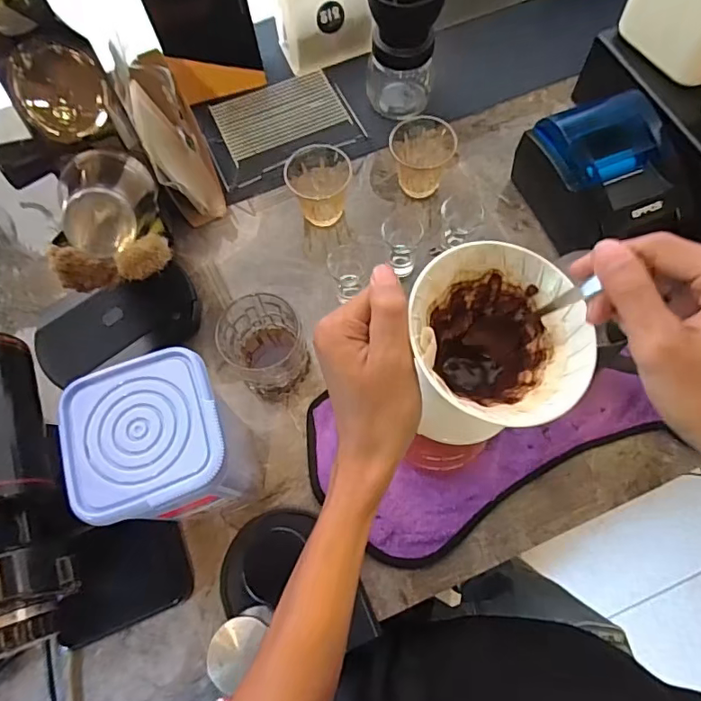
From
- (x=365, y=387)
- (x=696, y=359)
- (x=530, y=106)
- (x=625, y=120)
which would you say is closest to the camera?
(x=696, y=359)

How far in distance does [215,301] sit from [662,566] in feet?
4.08

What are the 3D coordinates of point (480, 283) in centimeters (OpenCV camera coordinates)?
(8.5, -4.4, 33.3)

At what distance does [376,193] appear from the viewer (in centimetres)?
65.7

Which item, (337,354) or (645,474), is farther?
(645,474)

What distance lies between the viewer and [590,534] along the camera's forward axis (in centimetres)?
136.1

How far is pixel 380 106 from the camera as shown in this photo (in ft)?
2.27

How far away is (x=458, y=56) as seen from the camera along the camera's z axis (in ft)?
2.34

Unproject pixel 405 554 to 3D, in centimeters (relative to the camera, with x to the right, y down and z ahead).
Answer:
(5.2, 19.5, 48.6)

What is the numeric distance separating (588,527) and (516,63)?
1.17 metres

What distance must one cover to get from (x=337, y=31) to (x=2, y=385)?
601 millimetres

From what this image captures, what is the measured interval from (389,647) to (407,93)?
661 millimetres

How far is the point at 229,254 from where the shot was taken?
0.62 m

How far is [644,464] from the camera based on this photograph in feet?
1.65

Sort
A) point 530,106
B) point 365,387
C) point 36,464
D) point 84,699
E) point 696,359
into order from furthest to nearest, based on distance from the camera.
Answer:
point 530,106 → point 84,699 → point 36,464 → point 365,387 → point 696,359

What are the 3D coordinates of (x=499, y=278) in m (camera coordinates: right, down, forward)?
(0.097, -0.047, 0.330)

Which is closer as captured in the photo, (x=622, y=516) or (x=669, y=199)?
(x=669, y=199)

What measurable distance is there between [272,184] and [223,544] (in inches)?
17.08

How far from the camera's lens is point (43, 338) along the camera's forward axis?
1.853 feet

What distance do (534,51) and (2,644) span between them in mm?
826

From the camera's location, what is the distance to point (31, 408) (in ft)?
1.29

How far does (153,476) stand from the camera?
0.34 meters

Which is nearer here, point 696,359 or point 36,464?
point 696,359
